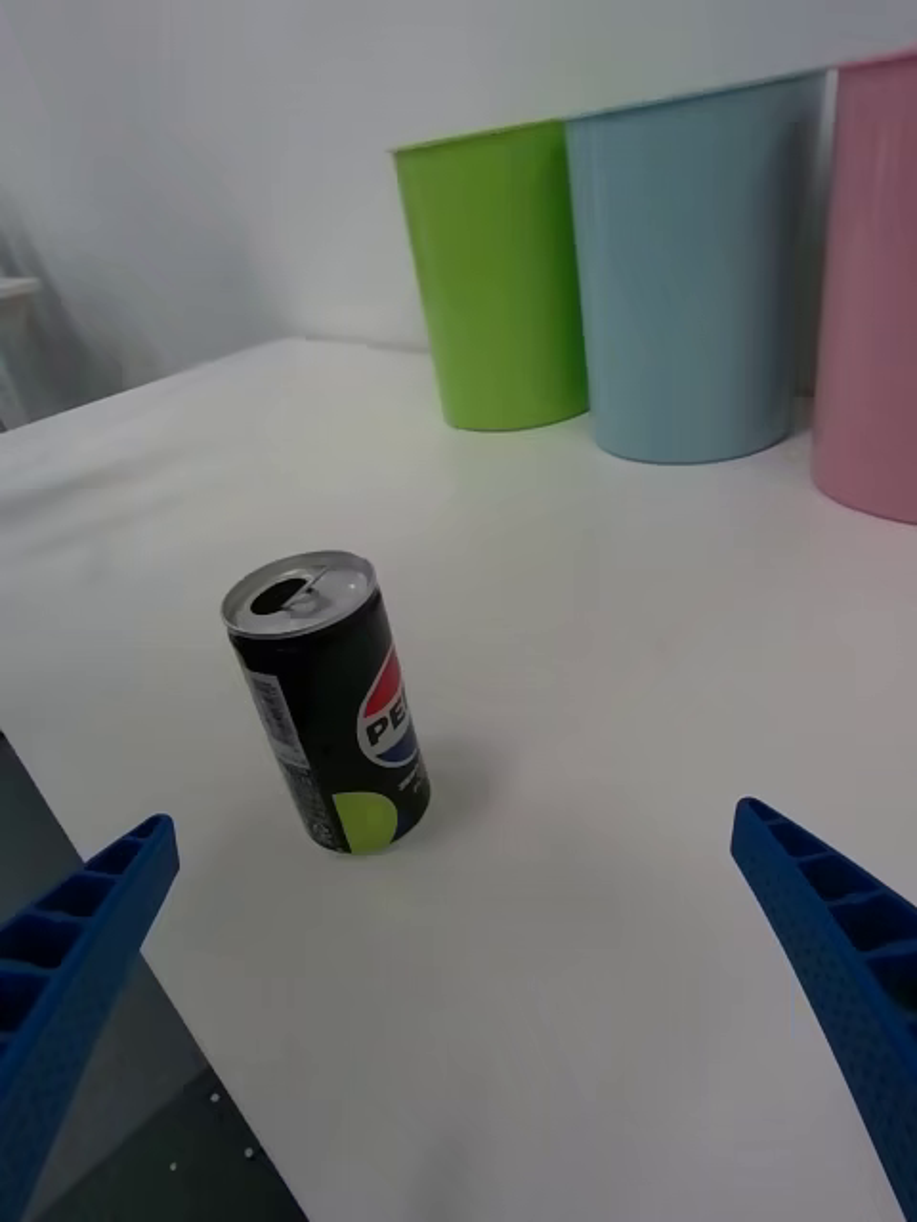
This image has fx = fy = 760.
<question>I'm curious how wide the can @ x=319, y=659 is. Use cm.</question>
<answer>approximately 5 cm</answer>
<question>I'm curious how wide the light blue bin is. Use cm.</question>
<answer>approximately 14 cm</answer>
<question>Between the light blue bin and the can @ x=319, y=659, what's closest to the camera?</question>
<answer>the can</answer>
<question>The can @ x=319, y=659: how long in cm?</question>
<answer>approximately 11 cm</answer>
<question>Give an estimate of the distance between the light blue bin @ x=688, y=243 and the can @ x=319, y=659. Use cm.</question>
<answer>approximately 37 cm</answer>
